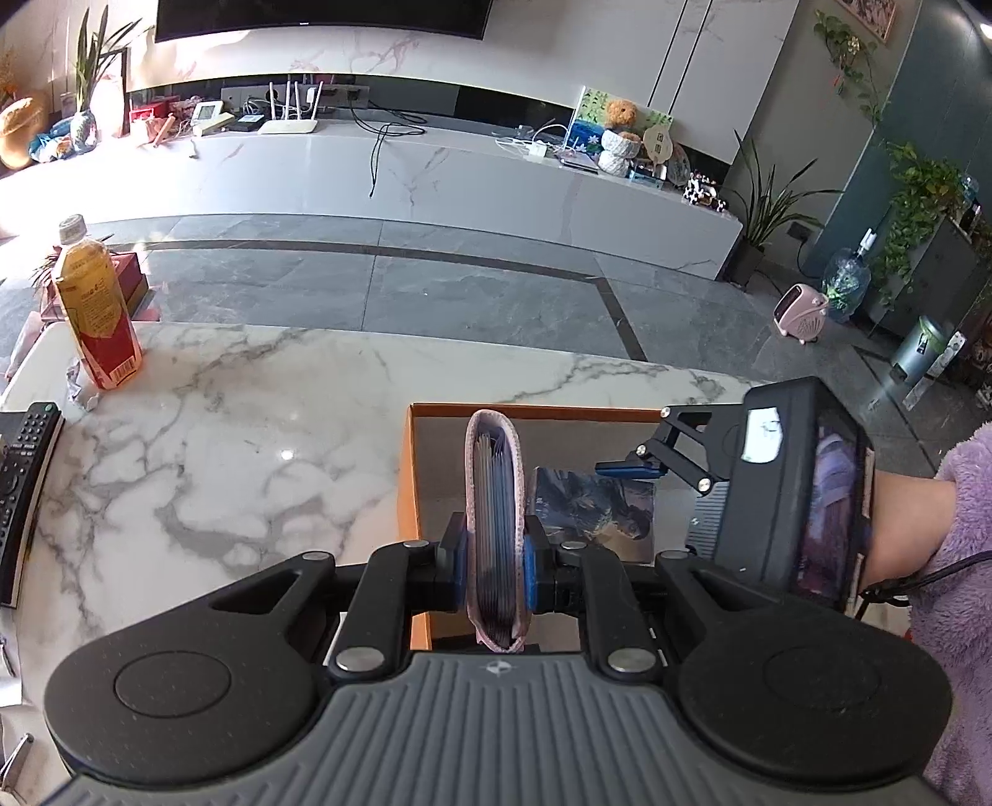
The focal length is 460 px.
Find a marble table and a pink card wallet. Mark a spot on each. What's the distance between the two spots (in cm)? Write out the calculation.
Marble table: pixel (248, 447), depth ≈ 35.8 cm
Pink card wallet: pixel (495, 496), depth ≈ 13.1 cm
Difference across the image ≈ 21.3 cm
Depth difference = 35.8 - 13.1 = 22.7 cm
Distance = √(difference across the image² + depth difference²) = √(21.3² + 22.7²) = 31.1 cm
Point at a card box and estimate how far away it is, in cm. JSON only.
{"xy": [596, 512], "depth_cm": 29.2}
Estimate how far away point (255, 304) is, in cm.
108.6
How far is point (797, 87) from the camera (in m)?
1.33
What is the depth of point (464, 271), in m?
1.38
